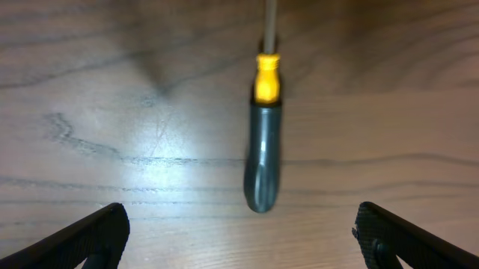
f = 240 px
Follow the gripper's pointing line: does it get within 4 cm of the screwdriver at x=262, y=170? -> yes
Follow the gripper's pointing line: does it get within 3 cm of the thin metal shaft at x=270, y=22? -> no
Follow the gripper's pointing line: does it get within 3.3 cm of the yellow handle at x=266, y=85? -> no
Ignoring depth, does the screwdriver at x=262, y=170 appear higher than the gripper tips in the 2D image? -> Yes.
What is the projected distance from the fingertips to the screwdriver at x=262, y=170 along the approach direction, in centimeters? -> 4.6 cm more.
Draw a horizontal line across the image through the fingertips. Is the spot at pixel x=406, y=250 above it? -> No.
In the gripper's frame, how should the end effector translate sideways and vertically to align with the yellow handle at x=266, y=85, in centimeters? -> To center the yellow handle at x=266, y=85 on the tool axis, the gripper moves 1.4 cm to the right and 4.3 cm up.
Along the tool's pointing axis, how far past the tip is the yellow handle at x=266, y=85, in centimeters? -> 4.6 cm.
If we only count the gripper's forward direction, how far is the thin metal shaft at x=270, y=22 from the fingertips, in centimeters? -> 5.6 cm.
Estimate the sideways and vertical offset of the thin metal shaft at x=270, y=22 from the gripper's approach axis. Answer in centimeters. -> It's 1.6 cm to the right and 7.2 cm up.
